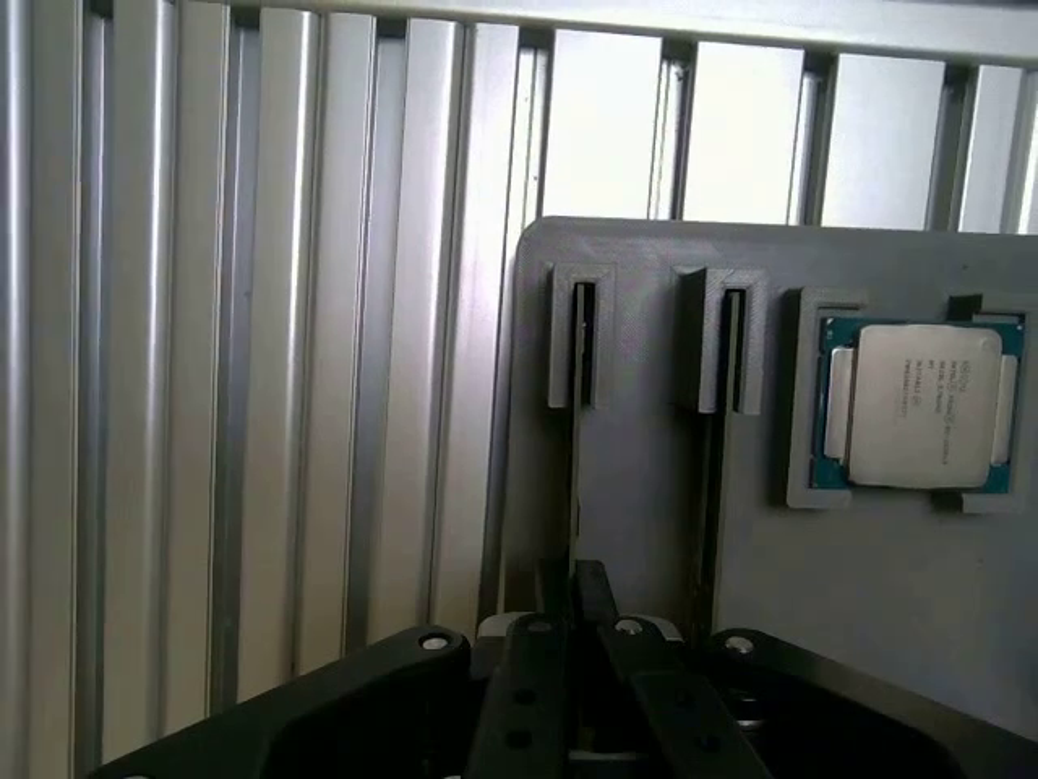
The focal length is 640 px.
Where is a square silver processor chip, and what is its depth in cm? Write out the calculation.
Location: (925, 406)
Opposite edges: (918, 487), (930, 325)
Size in the image = sqrt((930 - 918)^2 + (487 - 325)^2) = 162 px
Actual size: about 4.2 cm
Depth = focal length * actual size / size in the image = 640 * 4.2 / 162 = 16.6 cm
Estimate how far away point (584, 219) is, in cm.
17.2
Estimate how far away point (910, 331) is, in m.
0.160
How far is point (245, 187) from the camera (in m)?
0.179
